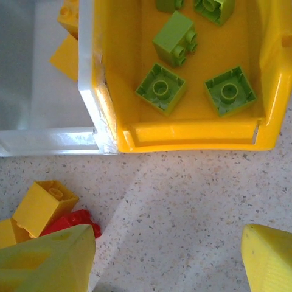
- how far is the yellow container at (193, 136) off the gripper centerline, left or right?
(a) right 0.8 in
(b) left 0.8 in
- (a)
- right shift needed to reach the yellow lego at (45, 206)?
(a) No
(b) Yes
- (a)
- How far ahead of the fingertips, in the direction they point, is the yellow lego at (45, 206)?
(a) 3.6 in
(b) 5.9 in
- (a)
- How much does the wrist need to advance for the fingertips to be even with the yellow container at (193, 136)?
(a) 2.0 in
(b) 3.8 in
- (b)
